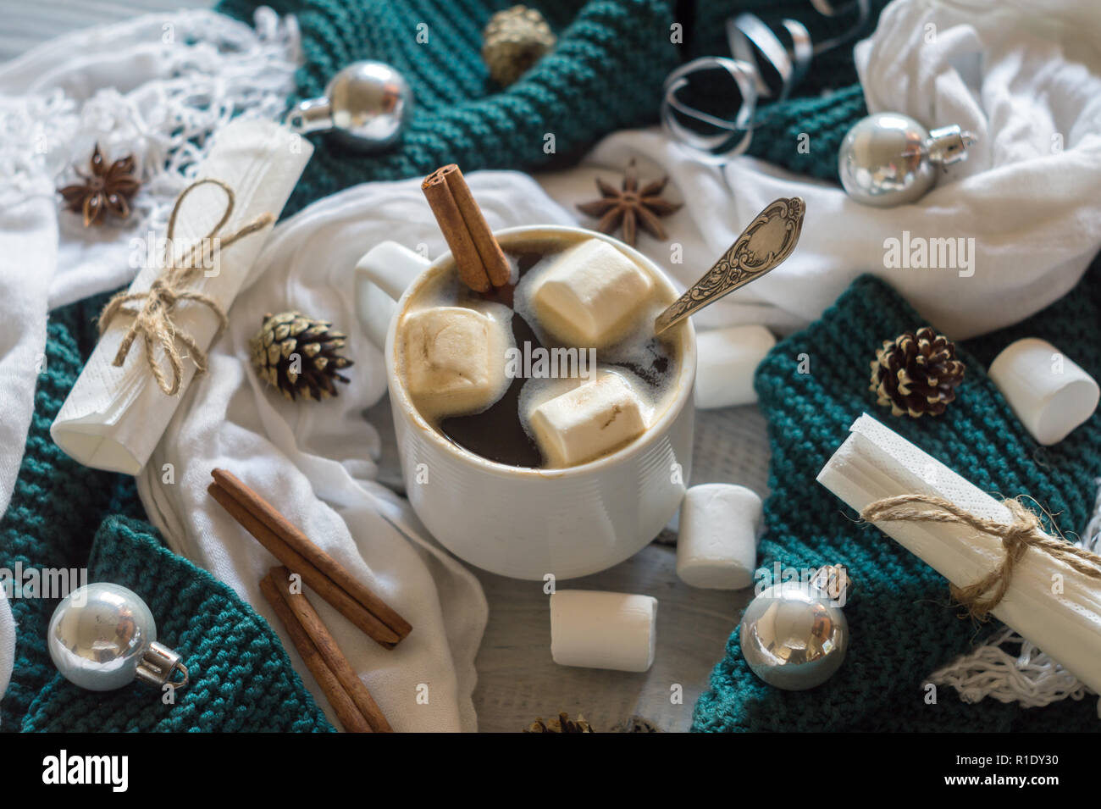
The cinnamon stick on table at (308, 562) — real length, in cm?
7.9 centimeters
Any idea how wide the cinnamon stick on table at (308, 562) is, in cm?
1.0 centimeters
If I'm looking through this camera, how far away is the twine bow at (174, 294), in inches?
20.3 inches
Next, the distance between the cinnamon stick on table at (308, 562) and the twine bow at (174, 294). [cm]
9.6 centimeters
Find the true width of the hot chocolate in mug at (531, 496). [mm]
102 millimeters
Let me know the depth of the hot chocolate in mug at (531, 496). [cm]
46.0 centimeters
